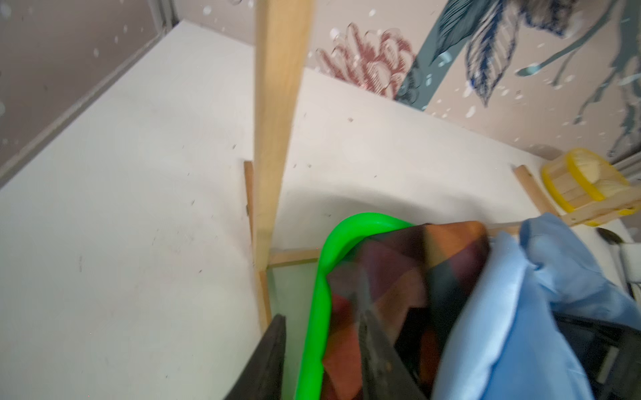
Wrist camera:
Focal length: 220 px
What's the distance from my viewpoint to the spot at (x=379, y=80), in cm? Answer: 55.5 cm.
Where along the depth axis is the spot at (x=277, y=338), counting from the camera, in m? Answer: 0.078 m.
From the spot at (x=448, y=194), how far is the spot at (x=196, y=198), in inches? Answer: 17.1 in.
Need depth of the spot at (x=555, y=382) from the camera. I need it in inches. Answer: 5.5 in.
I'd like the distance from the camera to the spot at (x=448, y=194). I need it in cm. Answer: 43.4 cm.
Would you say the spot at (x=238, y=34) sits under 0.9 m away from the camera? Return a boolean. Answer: True
